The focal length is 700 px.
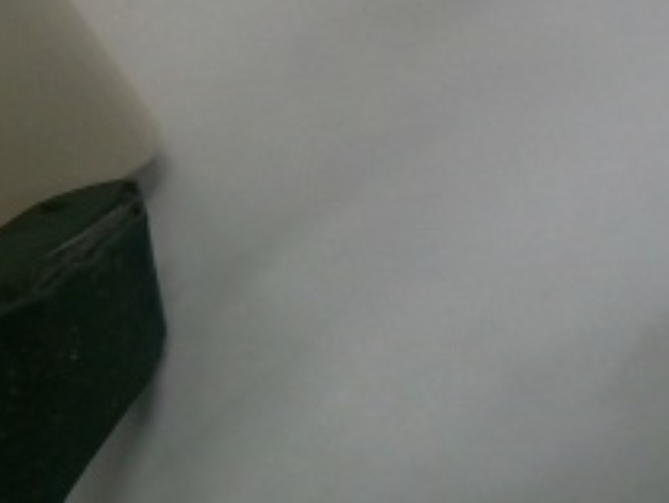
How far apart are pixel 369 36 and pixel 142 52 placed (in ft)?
0.122

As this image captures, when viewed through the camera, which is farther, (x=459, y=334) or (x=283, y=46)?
(x=283, y=46)

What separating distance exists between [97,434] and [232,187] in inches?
1.66

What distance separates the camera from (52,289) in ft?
0.232

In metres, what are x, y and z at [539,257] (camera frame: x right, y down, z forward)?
(0.030, 0.001, 0.097)

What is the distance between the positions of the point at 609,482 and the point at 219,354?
55 mm

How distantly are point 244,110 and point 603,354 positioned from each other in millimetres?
66

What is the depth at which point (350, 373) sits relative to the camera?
0.314 ft

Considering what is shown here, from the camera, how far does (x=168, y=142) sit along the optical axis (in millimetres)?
112

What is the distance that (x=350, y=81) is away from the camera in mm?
112

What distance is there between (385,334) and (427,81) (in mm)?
42

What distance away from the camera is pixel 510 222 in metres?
0.100

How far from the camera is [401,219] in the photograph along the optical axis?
10.3cm

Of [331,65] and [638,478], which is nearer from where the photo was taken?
[638,478]

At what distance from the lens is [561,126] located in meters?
0.104

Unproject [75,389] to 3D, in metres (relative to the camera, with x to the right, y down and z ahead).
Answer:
(-0.025, 0.014, 0.075)

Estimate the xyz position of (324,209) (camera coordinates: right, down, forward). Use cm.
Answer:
(-0.1, -0.6, 10.5)

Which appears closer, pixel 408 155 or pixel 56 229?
pixel 56 229

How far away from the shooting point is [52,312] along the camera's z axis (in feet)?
0.233

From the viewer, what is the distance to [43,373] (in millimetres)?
70

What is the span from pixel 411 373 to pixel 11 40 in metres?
0.061
